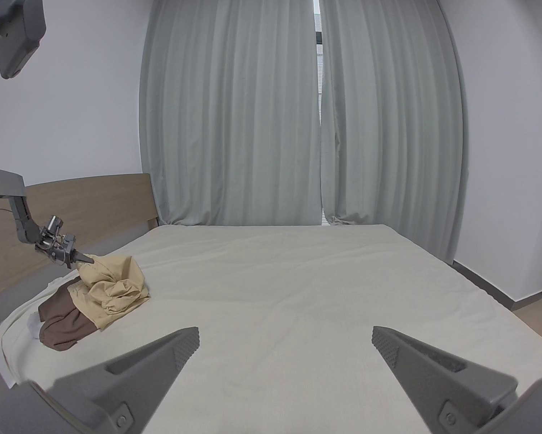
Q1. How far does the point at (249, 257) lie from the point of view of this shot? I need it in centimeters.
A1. 88.0 centimeters

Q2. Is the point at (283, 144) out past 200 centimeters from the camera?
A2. no

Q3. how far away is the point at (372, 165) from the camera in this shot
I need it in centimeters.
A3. 127.6 centimeters

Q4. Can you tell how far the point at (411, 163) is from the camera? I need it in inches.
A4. 48.0 inches

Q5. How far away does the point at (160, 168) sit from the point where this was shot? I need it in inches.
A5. 59.0 inches

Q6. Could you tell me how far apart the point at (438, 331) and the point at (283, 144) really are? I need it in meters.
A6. 1.362 meters

